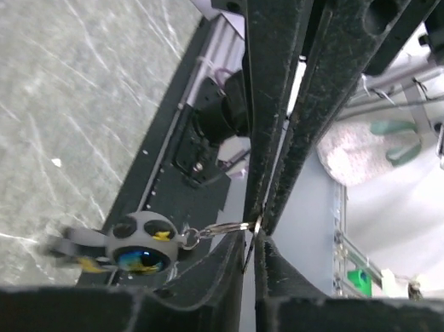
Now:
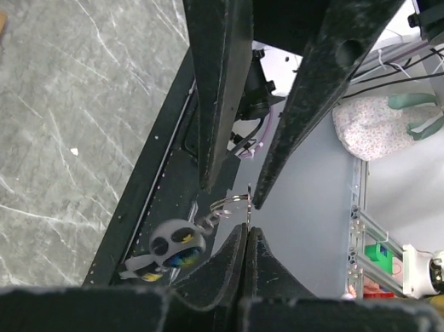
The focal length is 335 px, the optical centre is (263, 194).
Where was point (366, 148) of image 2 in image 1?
[347, 173]
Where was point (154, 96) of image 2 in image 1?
[145, 108]
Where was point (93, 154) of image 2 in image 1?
[77, 166]
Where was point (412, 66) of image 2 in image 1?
[395, 95]
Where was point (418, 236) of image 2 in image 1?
[389, 261]
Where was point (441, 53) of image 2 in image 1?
[423, 84]
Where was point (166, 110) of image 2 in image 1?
[157, 123]
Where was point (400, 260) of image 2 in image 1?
[379, 285]
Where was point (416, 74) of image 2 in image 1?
[399, 102]
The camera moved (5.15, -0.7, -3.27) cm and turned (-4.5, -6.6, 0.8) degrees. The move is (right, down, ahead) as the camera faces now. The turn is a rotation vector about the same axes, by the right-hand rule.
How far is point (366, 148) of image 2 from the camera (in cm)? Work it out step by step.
In image 1: (347, 173)
Lens distortion: small
Corrected for the turn = (347, 173) rotated by (4.5, 6.6, -0.8) degrees = (390, 144)
Parallax in x = 390 − 366 = 24 px
Pixels from centre = 390 − 263 = 127 px
Depth = (focal length × move right − pixels from centre × move ahead) ÷ parallax = (335 × 5.15 − 127 × (-3.27)) ÷ 24 = (1725.25 − (-415.29)) ÷ 24 = 2140.54 ÷ 24 = 89.2 cm
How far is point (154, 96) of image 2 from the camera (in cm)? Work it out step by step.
In image 1: (145, 108)
Lens distortion: small
Corrected for the turn = (145, 108) rotated by (4.5, 6.6, -0.8) degrees = (183, 84)
Parallax in x = 183 − 154 = 29 px
Pixels from centre = 183 − 263 = -80 px
Depth = (focal length × move right − pixels from centre × move ahead) ÷ parallax = (335 × 5.15 − (-80) × (-3.27)) ÷ 29 = (1725.25 − 261.6) ÷ 29 = 1463.65 ÷ 29 = 50.5 cm
